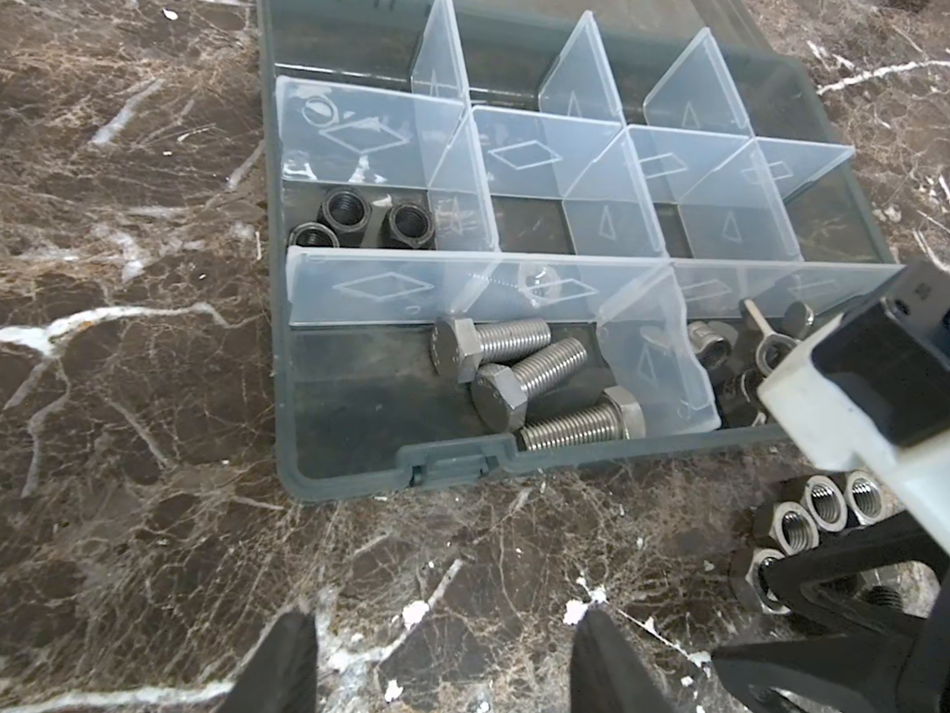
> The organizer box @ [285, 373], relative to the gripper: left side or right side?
left
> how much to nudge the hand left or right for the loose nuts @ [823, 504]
18.0 centimeters right
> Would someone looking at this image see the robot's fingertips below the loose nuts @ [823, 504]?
yes
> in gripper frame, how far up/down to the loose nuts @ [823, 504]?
11.1 centimeters down
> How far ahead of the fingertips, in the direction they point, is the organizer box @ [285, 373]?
about 9.0 centimeters
